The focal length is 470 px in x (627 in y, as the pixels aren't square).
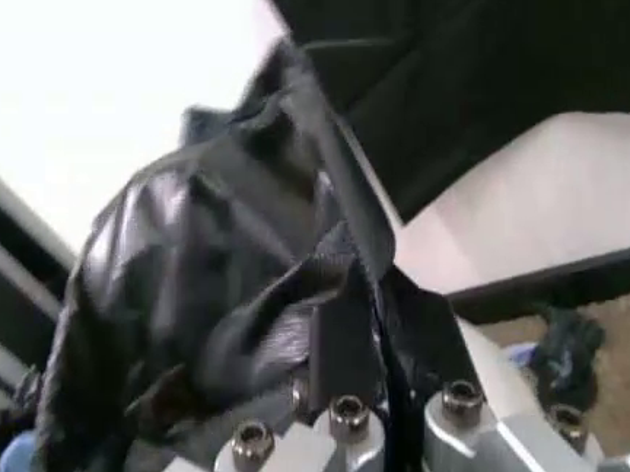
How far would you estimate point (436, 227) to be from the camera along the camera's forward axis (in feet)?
1.844

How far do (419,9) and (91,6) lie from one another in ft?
1.153

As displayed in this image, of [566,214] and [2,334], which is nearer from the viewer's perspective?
[566,214]

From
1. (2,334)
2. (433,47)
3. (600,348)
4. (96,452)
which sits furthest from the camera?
(2,334)

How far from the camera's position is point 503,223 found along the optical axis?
526 mm

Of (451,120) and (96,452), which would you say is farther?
(451,120)

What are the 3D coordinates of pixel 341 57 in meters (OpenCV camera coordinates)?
(0.023, -0.116, 0.422)

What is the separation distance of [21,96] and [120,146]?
5.58 inches

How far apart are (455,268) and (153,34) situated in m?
0.404

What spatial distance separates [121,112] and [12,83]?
162 mm

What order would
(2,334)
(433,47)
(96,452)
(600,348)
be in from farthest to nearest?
(2,334), (600,348), (433,47), (96,452)

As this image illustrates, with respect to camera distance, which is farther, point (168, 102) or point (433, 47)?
point (168, 102)

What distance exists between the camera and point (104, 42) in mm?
545

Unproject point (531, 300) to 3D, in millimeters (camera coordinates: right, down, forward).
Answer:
(263, 60, 571)

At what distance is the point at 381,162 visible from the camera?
470 millimetres

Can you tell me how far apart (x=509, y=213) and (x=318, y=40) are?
0.255m

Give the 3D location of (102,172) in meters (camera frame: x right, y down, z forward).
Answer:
(-0.305, -0.067, 0.684)

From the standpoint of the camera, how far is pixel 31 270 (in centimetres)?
119.7

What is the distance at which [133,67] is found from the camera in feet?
1.815

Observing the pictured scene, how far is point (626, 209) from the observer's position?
468 millimetres

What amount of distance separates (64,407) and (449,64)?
0.357 metres

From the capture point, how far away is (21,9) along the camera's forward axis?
1.813 feet

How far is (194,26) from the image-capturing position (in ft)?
1.634
